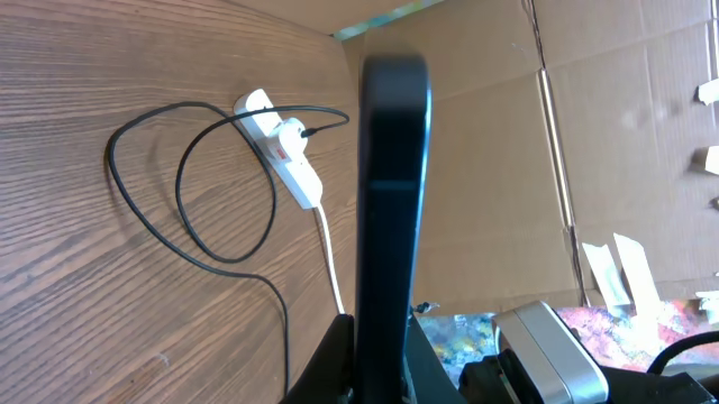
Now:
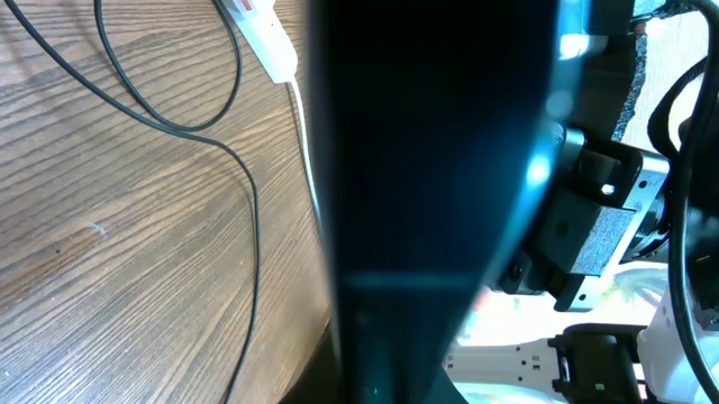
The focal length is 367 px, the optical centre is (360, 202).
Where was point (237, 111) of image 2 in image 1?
[273, 239]
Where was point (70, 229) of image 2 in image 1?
[142, 360]
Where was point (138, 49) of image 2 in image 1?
[200, 203]
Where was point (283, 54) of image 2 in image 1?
[310, 185]
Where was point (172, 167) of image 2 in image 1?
[221, 296]
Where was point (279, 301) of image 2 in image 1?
out of view
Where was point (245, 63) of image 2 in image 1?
[279, 197]
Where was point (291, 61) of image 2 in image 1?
[316, 190]
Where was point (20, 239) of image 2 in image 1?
[108, 373]
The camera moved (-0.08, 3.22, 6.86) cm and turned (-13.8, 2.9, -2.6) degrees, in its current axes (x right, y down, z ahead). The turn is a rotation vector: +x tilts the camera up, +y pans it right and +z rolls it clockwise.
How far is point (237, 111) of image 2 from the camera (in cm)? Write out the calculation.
Match in image 1: (273, 239)
Lens distortion: small
Without the rotation = (273, 239) rotated by (13.8, -2.9, 2.6) degrees = (253, 146)
Parallax in y = 146 - 111 = 35 px
Pixels from centre = 146 - 202 = -56 px
Depth = (focal length × move down - pixels from centre × move ahead) / parallax = (367 × 3.22 - (-56) × 6.86) / 35 = (1181.74 - (-384.16)) / 35 = 1565.9 / 35 = 44.7 cm
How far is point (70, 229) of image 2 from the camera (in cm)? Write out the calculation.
Match in image 1: (142, 360)
Lens distortion: small
Without the rotation = (142, 360) rotated by (13.8, -2.9, 2.6) degrees = (127, 257)
Parallax in x = 127 - 70 = 57 px
Pixels from centre = 127 - 360 = -233 px
Depth = (focal length × move right - pixels from centre × move ahead) / parallax = (367 × (-0.08) - (-233) × 6.86) / 57 = (-29.36 - (-1598.38)) / 57 = 1569.02 / 57 = 27.5 cm
